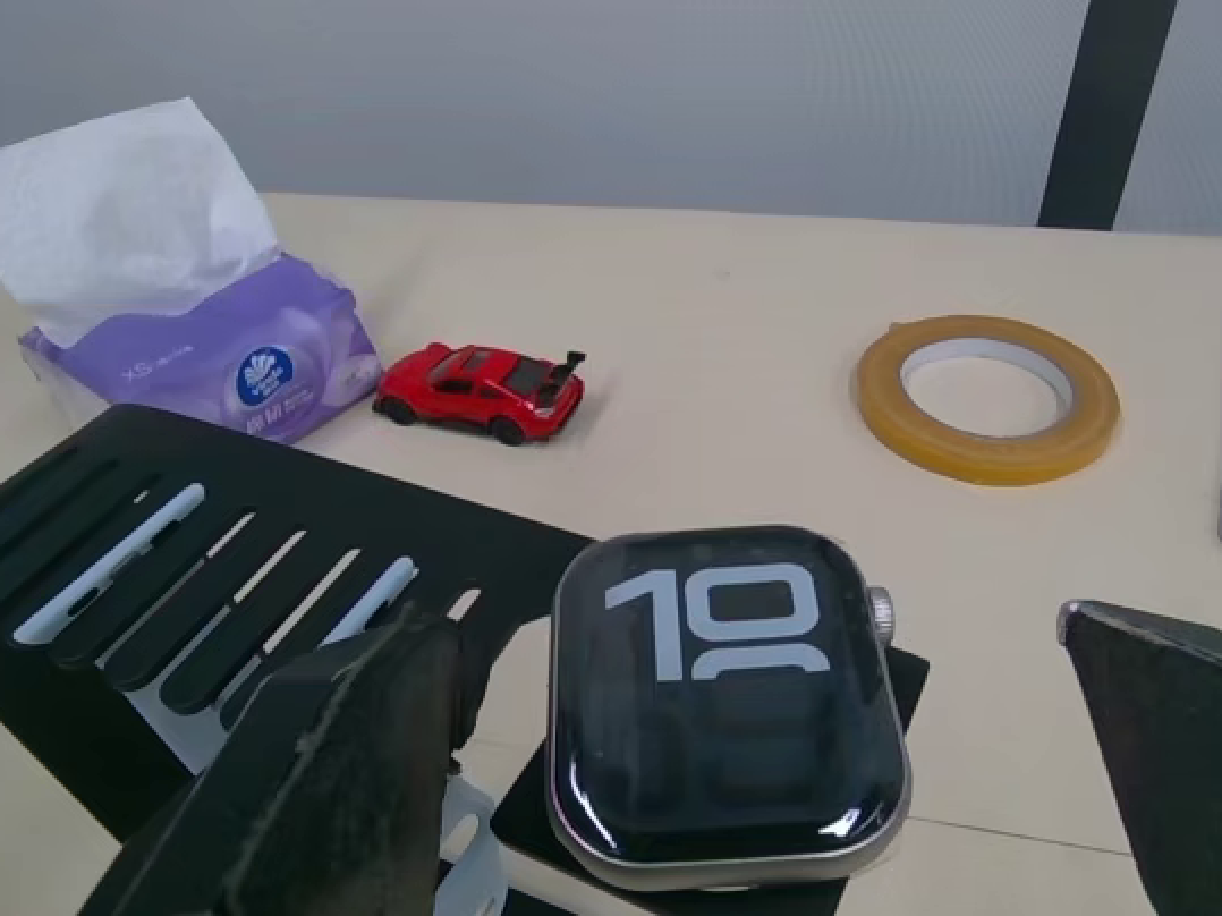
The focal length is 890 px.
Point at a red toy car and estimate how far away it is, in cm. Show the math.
Pixel: (477, 388)
Edge pixels: (380, 387), (581, 400)
Size in the image = √((581 - 380)² + (400 - 387)²) = 201 px
Physical size ≈ 9.5 cm
Distance = focal length · physical size / size in the image = 890 · 9.5 / 201 = 42.1 cm
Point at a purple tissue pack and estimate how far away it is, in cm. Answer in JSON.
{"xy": [182, 341], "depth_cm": 35.8}
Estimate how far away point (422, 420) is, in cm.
41.9
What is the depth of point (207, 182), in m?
0.386
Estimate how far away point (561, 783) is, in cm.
9.8
